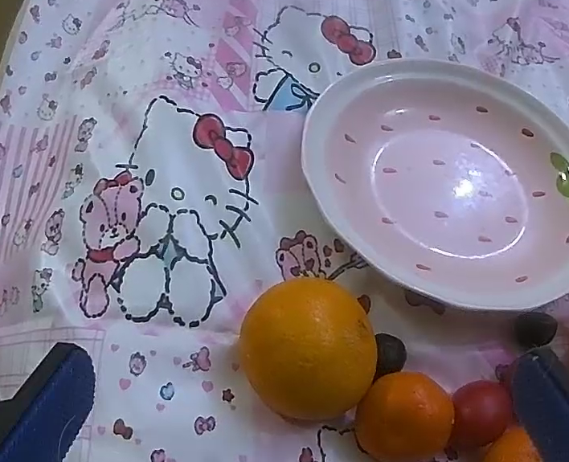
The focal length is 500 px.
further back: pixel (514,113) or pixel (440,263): Pixel (514,113)
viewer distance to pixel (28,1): 32.7 centimetres
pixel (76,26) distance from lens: 35.3 centimetres
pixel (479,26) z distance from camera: 39.5 centimetres
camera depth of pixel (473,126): 33.0 centimetres
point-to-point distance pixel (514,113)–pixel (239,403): 26.9 centimetres
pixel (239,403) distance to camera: 20.8 centimetres
